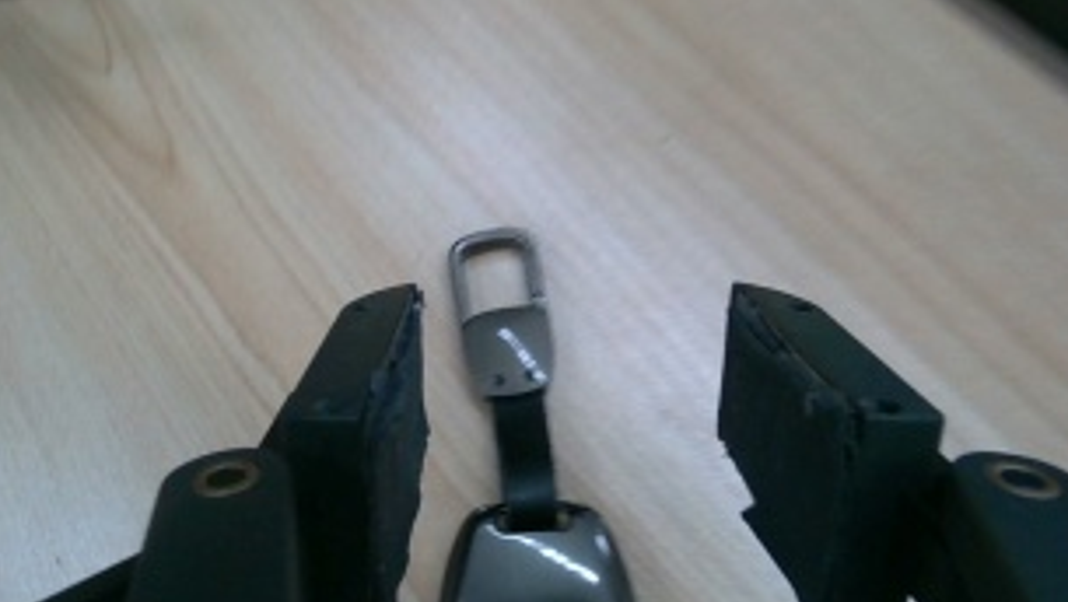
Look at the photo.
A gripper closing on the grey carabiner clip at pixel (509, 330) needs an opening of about 19 mm.
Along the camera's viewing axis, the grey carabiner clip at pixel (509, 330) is 173 mm out.
